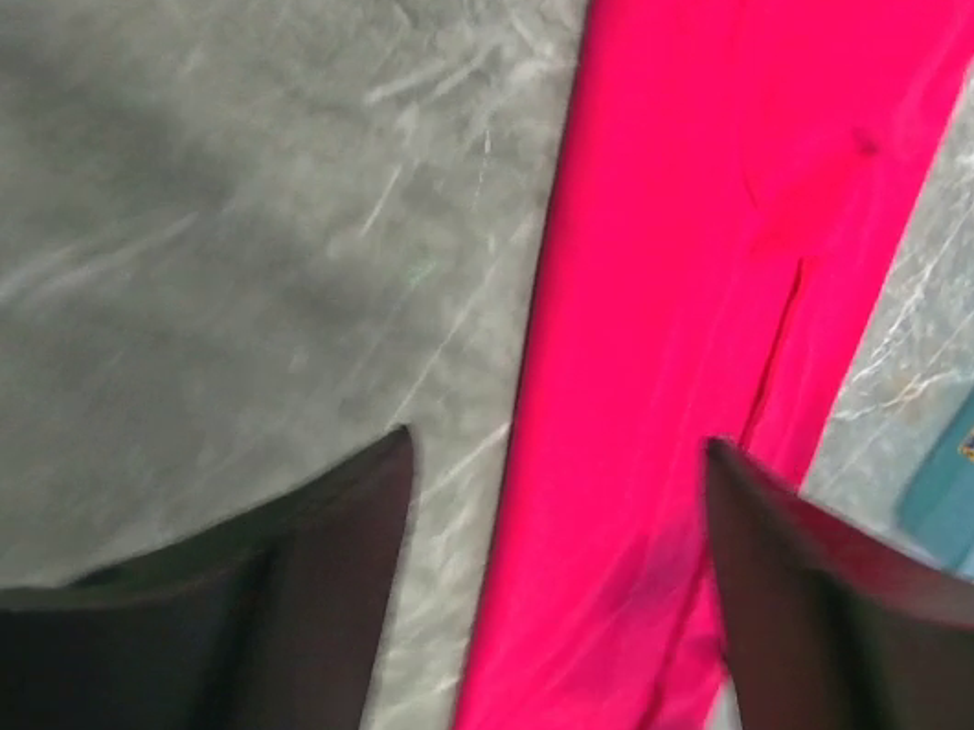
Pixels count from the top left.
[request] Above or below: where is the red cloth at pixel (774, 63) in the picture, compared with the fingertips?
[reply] above
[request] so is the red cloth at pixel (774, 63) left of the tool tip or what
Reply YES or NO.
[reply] NO
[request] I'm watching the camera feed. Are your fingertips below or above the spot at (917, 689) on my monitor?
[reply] above
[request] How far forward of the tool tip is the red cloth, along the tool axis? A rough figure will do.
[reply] 7 inches
